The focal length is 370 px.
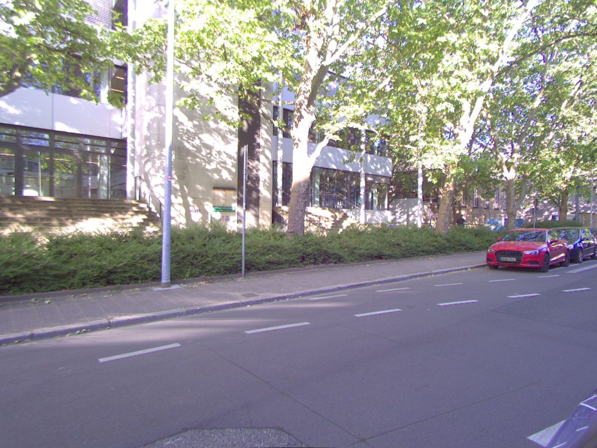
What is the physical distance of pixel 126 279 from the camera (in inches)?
304

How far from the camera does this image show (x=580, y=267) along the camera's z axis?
1294cm

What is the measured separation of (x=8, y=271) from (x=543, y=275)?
13153 mm

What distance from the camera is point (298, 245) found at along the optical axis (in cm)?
1089

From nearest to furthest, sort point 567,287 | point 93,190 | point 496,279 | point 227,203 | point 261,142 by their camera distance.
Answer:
1. point 567,287
2. point 496,279
3. point 227,203
4. point 261,142
5. point 93,190

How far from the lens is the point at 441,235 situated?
16.3 metres

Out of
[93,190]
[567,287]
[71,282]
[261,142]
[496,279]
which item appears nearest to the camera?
[71,282]

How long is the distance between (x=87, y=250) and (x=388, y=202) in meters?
38.1

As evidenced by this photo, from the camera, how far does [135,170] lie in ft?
57.1

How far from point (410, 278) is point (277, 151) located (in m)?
13.0

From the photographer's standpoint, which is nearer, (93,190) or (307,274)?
(307,274)

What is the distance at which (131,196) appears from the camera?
16125 millimetres

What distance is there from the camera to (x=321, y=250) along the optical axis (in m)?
11.3

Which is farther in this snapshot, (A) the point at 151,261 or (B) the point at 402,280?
(B) the point at 402,280

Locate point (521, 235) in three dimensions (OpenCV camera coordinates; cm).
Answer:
(861, 42, 1440)

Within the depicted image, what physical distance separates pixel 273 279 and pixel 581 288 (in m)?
7.17

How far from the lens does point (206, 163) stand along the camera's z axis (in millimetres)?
17394

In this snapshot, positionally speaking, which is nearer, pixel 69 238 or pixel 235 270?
pixel 69 238

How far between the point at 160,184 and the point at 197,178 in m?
1.66

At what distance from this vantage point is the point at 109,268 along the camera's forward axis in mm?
7589

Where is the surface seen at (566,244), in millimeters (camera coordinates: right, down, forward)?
(9723, 720, 13583)

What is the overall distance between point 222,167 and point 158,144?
3.12m

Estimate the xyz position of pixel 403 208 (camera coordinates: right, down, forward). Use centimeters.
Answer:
(1250, -173, 4435)
